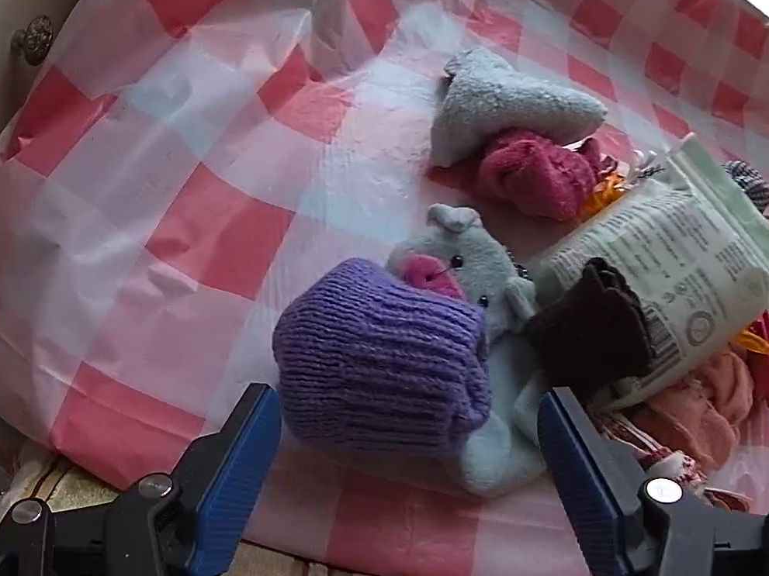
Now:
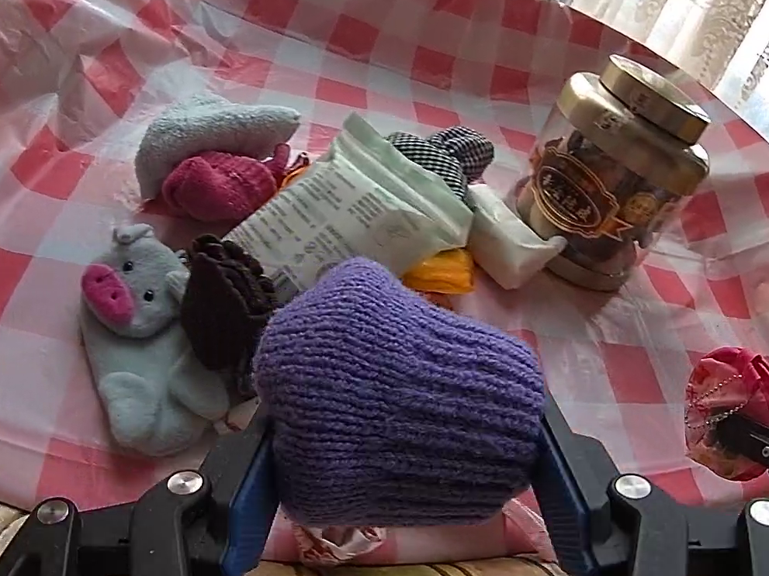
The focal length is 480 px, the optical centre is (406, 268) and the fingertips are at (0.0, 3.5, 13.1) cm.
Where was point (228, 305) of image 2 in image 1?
[632, 348]
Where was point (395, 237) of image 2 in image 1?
[752, 294]
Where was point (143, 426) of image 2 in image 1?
[500, 471]
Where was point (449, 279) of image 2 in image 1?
[755, 337]
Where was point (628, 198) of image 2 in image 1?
out of view
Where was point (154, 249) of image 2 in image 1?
[487, 244]
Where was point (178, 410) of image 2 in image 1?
[528, 450]
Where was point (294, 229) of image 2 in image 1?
[662, 262]
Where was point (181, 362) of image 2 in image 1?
[528, 391]
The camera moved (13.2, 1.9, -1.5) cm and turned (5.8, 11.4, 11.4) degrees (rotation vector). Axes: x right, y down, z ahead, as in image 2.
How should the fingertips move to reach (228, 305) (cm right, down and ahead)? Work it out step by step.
Same point in image 1: (632, 348)
Lens distortion: too large to triangulate
Depth ≈ 19.1 cm
Right of the camera ≈ -7.5 cm
Down from the camera ≈ 1.6 cm
From the fingertips = (right, down, depth) - fingertips = (-7.5, 1.6, 19.1) - (0.0, 3.5, 13.1) = (-7.5, -1.9, 6.0) cm
Is that point where the fingertips would close? no
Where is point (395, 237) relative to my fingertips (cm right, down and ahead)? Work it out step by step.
Same point in image 1: (752, 294)
Lens distortion: too large to triangulate
Depth ≈ 22.8 cm
Right of the camera = (x - centre x) * depth / focal length = (395 - 406) * 22.8 / 480 = -0.5 cm
Down from the camera = (y - centre y) * depth / focal length = (237 - 268) * 22.8 / 480 = -1.5 cm
From the fingertips = (right, down, depth) - fingertips = (-0.5, -1.5, 22.8) - (0.0, 3.5, 13.1) = (-0.5, -5.0, 9.7) cm
Is that point where the fingertips would close? no
